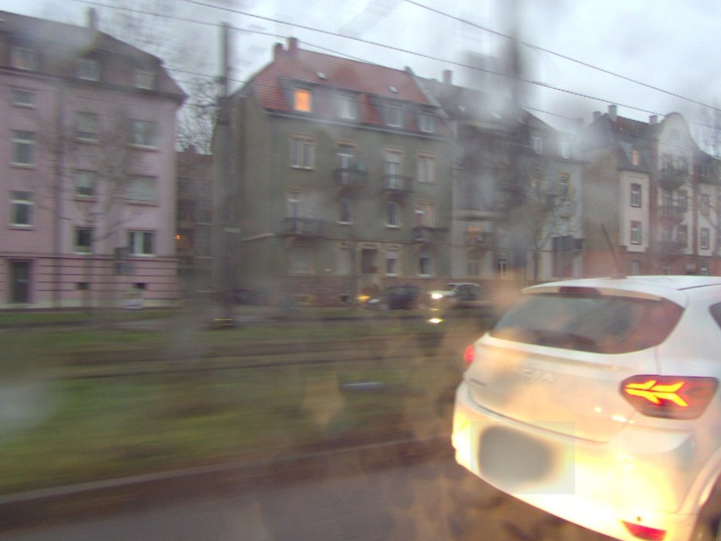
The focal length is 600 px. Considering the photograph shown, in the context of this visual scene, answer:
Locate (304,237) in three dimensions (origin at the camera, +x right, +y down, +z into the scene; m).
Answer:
(-3.71, -2.14, 40.21)

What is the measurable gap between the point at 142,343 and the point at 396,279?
32569mm

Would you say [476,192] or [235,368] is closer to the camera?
[476,192]

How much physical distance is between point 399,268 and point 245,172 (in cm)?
1297

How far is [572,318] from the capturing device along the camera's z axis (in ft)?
8.71

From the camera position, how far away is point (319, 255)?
40.5 metres

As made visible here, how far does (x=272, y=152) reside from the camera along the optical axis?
3922 cm

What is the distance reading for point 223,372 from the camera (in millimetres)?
7942

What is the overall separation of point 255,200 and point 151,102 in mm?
36587

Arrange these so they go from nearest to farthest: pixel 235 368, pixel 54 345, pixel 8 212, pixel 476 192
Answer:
1. pixel 476 192
2. pixel 235 368
3. pixel 54 345
4. pixel 8 212

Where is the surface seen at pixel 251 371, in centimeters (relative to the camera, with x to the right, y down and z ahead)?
(-141, 126, 783)

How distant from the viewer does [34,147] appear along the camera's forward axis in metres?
32.8

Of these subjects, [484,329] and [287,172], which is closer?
[484,329]

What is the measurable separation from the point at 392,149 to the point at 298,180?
7.90 metres

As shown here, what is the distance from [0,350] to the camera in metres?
10.0

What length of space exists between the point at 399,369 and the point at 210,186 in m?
3.96

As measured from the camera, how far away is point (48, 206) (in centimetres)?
3311

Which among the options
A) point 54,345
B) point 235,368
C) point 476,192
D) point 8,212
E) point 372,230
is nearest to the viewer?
point 476,192

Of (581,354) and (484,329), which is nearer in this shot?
(581,354)

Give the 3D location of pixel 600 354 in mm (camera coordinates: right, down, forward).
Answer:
(1044, 349, 2548)

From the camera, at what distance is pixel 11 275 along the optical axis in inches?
1282

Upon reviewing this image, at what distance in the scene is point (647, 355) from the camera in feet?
8.55

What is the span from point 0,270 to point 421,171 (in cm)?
2758
